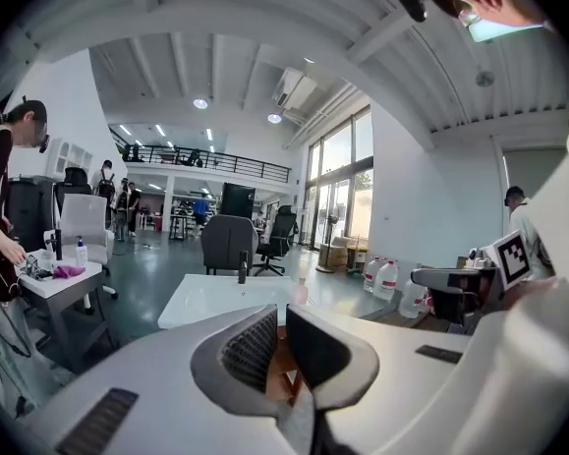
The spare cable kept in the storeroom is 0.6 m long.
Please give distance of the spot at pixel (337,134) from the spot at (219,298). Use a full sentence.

Between the spot at pixel (337,134) and the spot at (219,298), the distance is 5.83 m.

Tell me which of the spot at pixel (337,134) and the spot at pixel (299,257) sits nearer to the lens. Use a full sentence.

Comparing the spot at pixel (337,134) with the spot at pixel (299,257), the nearer to the camera is the spot at pixel (299,257).

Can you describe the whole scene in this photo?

A gripper with dark ridged pads is in the foreground of a large, bright indoor workspace with a high white ceiling. There are office chairs, tables and several people around the room, with tall windows towards the right. An upper level with a railing runs along the back.

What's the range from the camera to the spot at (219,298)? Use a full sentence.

Looking through the camera, the spot at (219,298) is about 0.60 m away.

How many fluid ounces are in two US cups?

There are 16 US fluid ounces in two US cups.

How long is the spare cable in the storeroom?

0.6 m

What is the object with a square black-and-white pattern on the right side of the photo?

It is a printed square marker, like the ones cameras use for tracking.

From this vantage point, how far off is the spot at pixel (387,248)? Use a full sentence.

The range from the camera to the spot at pixel (387,248) is 2.50 m.

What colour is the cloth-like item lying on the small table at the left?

It is a pinkish purple.

